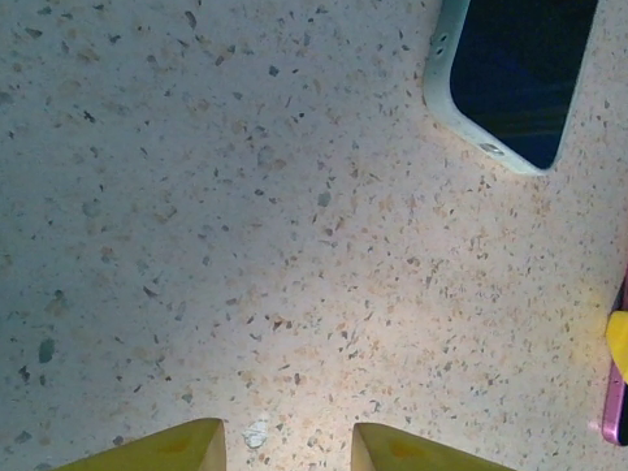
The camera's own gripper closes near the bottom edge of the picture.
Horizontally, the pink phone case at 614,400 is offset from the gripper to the right.
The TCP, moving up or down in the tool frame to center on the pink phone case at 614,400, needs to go 0.108m down.
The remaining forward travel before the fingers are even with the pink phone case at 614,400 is 0.135m.
